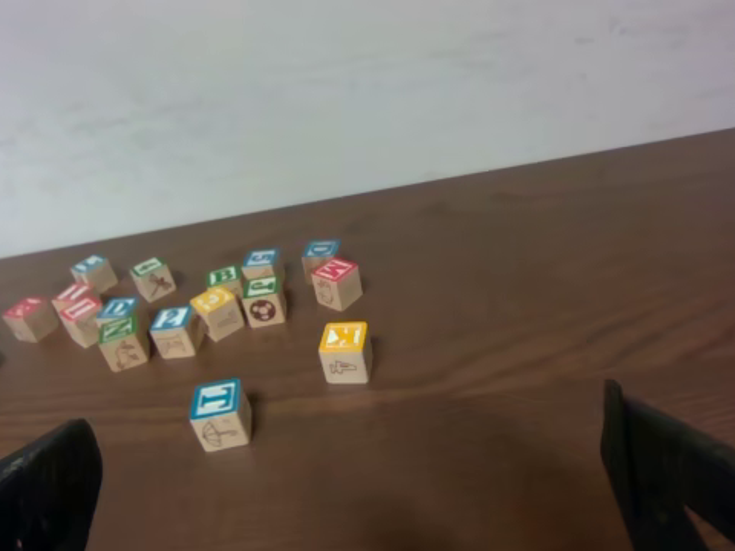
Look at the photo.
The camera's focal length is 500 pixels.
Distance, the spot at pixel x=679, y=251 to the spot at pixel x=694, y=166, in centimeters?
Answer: 18.7 centimeters
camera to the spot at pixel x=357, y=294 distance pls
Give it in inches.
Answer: 16.8 inches
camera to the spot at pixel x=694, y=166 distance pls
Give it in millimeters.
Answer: 551 millimeters
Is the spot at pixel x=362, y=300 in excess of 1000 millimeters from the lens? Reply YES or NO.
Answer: NO
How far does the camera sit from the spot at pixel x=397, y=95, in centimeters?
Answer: 56.0 centimeters
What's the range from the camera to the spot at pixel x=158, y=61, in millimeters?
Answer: 521 millimeters
